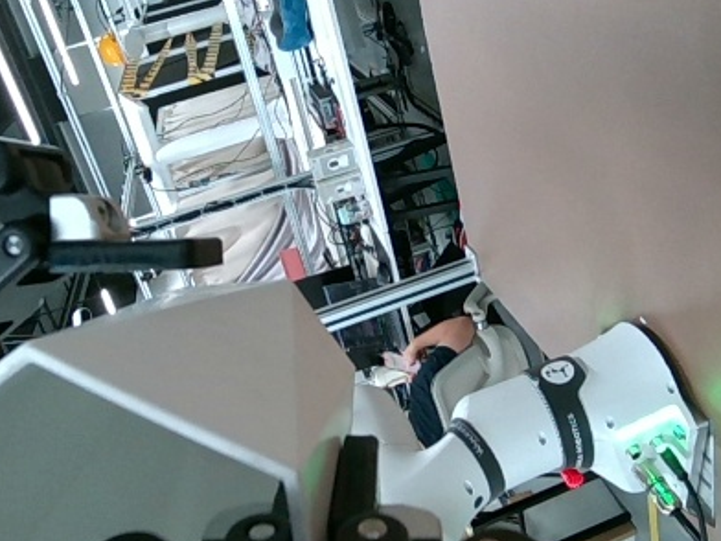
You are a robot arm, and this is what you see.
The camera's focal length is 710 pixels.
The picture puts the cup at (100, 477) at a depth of 0.166 m.
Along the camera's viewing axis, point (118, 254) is 0.212 m out.
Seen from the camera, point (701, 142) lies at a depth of 0.591 m.
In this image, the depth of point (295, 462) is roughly 0.127 m.
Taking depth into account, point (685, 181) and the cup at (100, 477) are 0.599 m apart.
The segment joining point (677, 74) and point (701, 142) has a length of 0.062 m.
